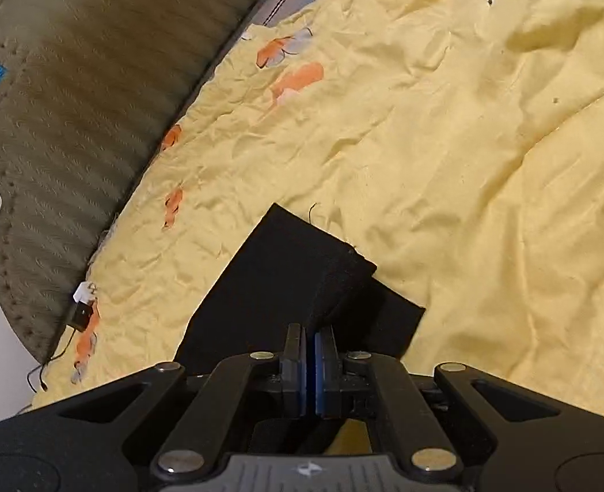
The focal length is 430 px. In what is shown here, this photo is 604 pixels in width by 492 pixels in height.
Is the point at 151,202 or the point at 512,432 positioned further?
the point at 151,202

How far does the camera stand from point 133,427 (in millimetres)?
64

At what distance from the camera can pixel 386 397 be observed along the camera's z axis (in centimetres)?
7.8

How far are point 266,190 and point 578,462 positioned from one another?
0.30m

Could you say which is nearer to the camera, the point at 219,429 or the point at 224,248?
the point at 219,429

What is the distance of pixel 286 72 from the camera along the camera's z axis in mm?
475

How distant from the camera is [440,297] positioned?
0.16 meters

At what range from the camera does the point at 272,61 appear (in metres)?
0.57

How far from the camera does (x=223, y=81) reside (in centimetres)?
76.9

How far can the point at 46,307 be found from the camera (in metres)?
1.11

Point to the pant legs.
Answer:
(295,273)

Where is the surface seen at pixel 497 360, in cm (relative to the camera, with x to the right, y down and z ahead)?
(6.5, 3.8, 12.9)

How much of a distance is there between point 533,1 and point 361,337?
0.18 meters

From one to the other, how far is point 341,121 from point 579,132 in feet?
0.56

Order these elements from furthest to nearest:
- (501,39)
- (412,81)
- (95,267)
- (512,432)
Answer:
(95,267) > (412,81) > (501,39) > (512,432)

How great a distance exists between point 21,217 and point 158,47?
669 mm

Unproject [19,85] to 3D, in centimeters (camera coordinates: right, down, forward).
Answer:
(-83.3, -46.6, 100.0)

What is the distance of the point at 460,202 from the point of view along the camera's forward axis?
17.2cm
